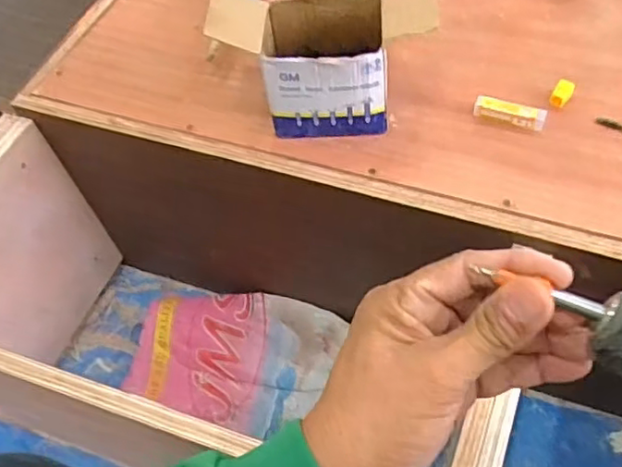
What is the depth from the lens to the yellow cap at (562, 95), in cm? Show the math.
Edges: (568, 80), (554, 107)
True size parallel to the image plane ≈ 3.4 cm
Size in the image = √((568 - 554)² + (107 - 80)²) = 30 px
Focal length ≈ 620 px
Depth = focal length × true size / size in the image = 620 × 3.4 / 30 = 70.3 cm
